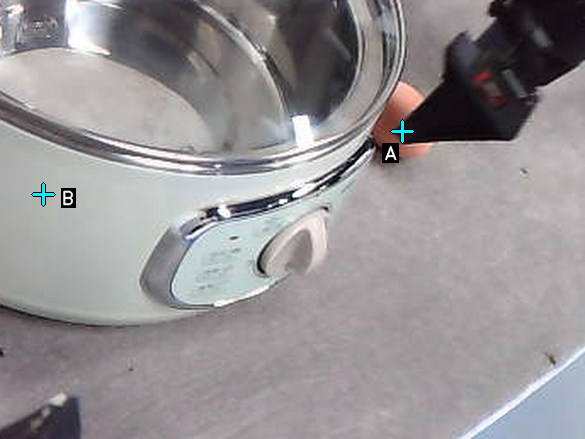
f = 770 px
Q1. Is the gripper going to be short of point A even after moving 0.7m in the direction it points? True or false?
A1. false

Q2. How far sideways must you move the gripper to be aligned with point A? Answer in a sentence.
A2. It comes to 0.039m right.

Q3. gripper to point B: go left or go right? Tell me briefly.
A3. left

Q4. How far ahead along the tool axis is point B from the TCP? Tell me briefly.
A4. 0.147m in the pointing direction.

